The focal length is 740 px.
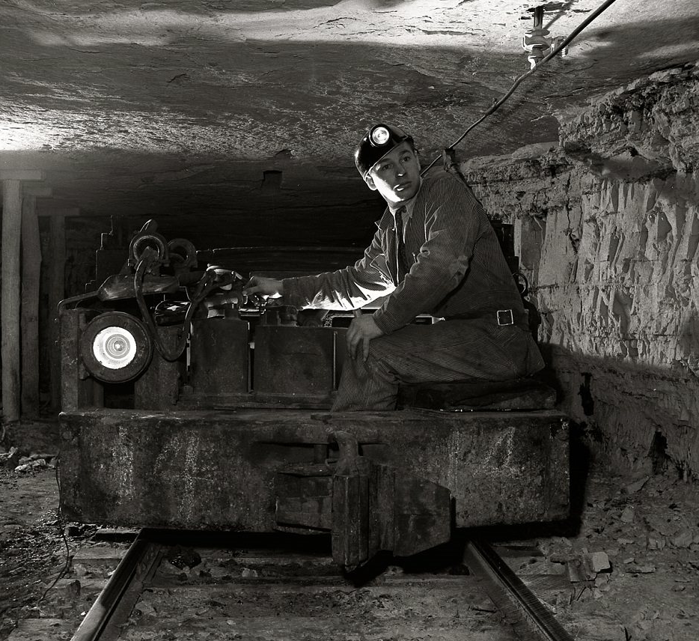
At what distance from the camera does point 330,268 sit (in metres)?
4.27

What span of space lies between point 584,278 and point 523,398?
2.71 meters

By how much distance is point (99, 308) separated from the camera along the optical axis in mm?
3058

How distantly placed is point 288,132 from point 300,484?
9.83 ft

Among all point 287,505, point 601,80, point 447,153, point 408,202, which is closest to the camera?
point 287,505

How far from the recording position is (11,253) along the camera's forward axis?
6.66 m

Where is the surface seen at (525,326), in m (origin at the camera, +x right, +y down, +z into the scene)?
(0.72, 0.03, 3.00)

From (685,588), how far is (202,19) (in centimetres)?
323

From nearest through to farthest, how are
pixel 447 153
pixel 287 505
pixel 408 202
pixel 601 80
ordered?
pixel 287 505 → pixel 408 202 → pixel 601 80 → pixel 447 153

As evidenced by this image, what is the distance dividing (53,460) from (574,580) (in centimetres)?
454

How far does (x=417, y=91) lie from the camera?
409 centimetres

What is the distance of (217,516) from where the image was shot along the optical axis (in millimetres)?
2703

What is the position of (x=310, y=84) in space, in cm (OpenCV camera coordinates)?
(-21, -126, 395)

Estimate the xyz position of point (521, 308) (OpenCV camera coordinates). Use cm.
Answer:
(70, -5, 301)

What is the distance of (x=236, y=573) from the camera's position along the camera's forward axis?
11.4ft

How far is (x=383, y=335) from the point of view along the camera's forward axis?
9.43 ft

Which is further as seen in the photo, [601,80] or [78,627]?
[601,80]

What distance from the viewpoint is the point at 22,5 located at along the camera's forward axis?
116 inches

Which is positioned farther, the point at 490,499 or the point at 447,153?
the point at 447,153

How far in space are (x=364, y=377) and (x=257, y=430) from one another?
1.60ft

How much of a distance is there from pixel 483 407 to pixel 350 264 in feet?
5.51

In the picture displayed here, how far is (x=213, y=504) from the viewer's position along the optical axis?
2.70 metres

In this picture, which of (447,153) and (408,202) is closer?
(408,202)
